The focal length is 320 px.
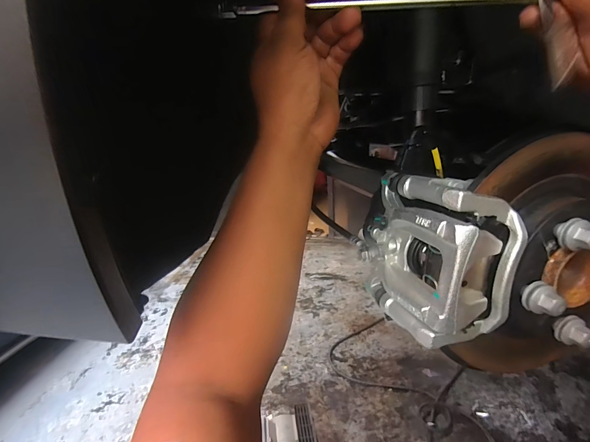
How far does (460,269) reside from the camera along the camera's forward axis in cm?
26.7

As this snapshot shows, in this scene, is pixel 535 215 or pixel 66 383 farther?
pixel 66 383

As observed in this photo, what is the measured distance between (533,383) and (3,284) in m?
2.55

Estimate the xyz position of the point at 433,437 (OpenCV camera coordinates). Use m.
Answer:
(0.719, 1.127, 1.692)

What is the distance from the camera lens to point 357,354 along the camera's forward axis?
229.7 cm

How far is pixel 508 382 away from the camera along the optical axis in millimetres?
1983

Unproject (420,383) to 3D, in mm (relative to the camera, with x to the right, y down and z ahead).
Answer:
(794, 1028, 2053)

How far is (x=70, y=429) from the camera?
1.81 m

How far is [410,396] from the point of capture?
1935 millimetres

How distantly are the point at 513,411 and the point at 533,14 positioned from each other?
221.4 centimetres

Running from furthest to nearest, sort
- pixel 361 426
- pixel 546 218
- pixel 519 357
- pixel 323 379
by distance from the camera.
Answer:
pixel 323 379 > pixel 361 426 > pixel 519 357 > pixel 546 218

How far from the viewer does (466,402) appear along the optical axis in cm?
187.6

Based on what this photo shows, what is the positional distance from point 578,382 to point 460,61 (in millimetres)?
2385

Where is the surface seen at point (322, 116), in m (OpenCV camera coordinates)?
(0.024, -0.091, 0.285)

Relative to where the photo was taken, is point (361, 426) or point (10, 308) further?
point (361, 426)

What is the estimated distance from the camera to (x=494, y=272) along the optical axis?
29.6 cm

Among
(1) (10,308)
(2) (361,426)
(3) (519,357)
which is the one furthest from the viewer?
(2) (361,426)

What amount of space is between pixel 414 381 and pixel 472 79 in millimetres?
2017

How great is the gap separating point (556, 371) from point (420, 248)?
8.085ft

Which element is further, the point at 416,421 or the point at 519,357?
the point at 416,421

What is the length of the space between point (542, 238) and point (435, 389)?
2.06m

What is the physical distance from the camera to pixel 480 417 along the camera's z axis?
1.79 meters

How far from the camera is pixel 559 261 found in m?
0.30
